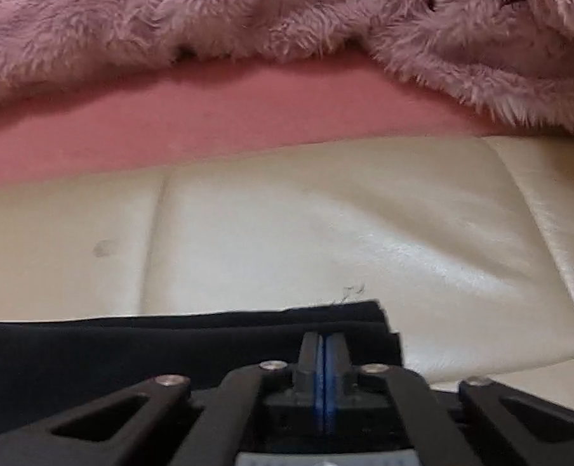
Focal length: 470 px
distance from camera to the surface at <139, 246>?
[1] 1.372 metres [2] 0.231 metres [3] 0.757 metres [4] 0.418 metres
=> [2]
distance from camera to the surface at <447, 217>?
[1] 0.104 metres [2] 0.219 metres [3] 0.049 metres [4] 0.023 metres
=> [2]
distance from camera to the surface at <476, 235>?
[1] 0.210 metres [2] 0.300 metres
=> [1]
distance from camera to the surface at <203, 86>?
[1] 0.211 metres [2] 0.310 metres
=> [2]
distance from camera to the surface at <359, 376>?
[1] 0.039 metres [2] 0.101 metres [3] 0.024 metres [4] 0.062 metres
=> [2]
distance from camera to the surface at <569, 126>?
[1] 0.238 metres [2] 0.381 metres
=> [1]
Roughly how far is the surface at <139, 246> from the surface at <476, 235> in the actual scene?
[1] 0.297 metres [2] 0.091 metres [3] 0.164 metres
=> [3]
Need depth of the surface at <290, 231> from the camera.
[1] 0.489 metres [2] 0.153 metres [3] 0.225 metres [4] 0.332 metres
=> [3]
